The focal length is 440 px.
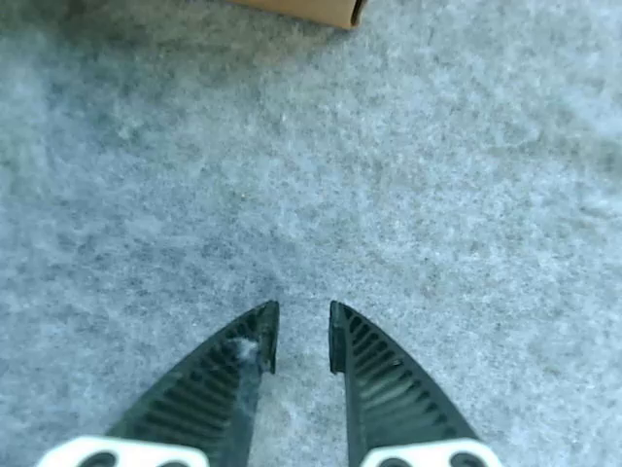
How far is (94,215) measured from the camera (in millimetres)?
127

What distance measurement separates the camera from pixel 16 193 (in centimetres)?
12.5

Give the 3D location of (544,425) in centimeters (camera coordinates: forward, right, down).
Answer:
(13.4, 6.8, 5.9)

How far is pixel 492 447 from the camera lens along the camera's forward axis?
0.132 metres

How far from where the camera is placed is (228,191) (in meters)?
0.132

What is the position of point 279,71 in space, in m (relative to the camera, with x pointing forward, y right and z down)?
(0.137, -0.013, -0.051)

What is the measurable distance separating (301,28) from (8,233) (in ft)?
0.348

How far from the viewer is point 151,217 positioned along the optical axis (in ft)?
0.422

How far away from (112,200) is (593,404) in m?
0.159

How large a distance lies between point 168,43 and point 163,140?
0.031 meters

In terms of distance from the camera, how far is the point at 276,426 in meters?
0.126

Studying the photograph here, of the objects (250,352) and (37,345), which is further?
(37,345)

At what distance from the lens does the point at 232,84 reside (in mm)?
136

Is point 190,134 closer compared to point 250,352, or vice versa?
point 250,352

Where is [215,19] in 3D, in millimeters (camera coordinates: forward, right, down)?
(137, -33, -67)

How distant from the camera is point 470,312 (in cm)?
13.6

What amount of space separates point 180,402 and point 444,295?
8.4cm

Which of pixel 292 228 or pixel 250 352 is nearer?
pixel 250 352

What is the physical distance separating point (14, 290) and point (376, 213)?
10.6 centimetres

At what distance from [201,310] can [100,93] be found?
7.1 centimetres

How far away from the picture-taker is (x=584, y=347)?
138 millimetres
